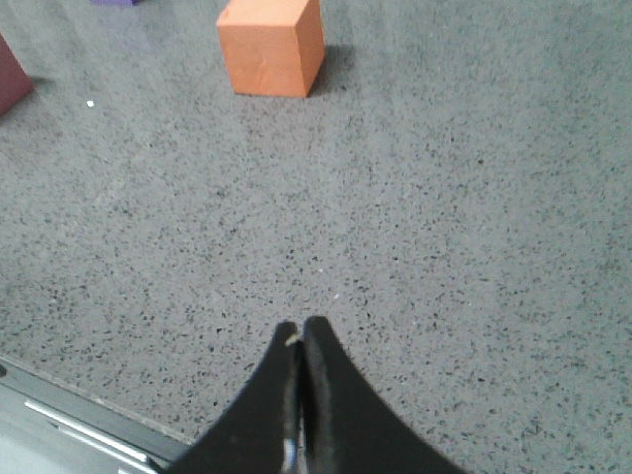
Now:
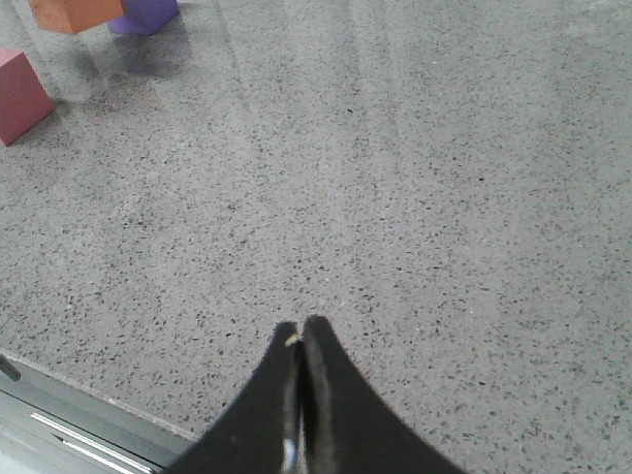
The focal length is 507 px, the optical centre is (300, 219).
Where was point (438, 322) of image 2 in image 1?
[435, 315]
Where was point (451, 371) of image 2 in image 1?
[449, 367]
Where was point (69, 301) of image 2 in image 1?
[53, 295]
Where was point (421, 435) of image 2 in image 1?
[419, 434]
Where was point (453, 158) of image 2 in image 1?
[451, 139]
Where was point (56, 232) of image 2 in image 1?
[38, 222]
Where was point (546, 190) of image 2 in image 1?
[548, 173]
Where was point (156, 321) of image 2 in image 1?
[144, 316]
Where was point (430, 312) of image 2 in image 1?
[427, 304]
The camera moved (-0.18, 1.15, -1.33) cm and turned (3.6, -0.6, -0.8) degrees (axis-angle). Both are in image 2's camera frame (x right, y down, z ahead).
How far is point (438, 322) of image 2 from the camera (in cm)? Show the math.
Same point in image 1: (435, 315)
Lens distortion: small
With the camera's turn undone = (435, 315) rotated by (-3.6, 0.6, 0.8) degrees = (441, 351)
Disparity in y = 351 - 322 = 29 px
Pixels from centre = 351 - 219 = 132 px
Depth = (focal length · move down - pixels from centre · move ahead) / disparity = (507 · 1.15 - 132 · (-1.33)) / 29 = (583.05 - (-175.56)) / 29 = 758.61 / 29 = 26.2 cm
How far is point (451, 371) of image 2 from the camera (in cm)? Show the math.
Same point in image 1: (449, 367)
Lens distortion: small
With the camera's turn undone = (449, 367) rotated by (-3.6, 0.6, 0.8) degrees = (456, 405)
Disparity in y = 405 - 371 = 34 px
Pixels from centre = 405 - 219 = 186 px
Depth = (focal length · move down - pixels from centre · move ahead) / disparity = (507 · 1.15 - 186 · (-1.33)) / 34 = (583.05 - (-247.38)) / 34 = 830.43 / 34 = 24.4 cm
